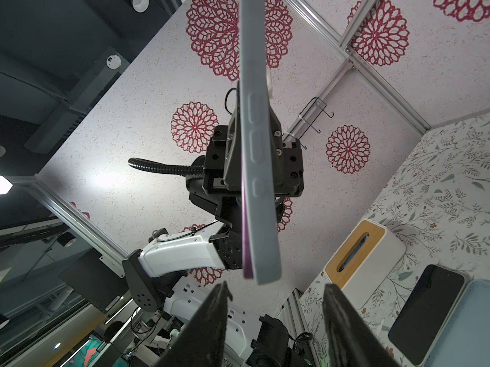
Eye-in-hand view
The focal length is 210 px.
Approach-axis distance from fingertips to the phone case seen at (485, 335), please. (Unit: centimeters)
9.1
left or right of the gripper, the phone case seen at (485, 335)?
right
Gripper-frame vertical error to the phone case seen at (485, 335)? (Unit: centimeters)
down: 19.7
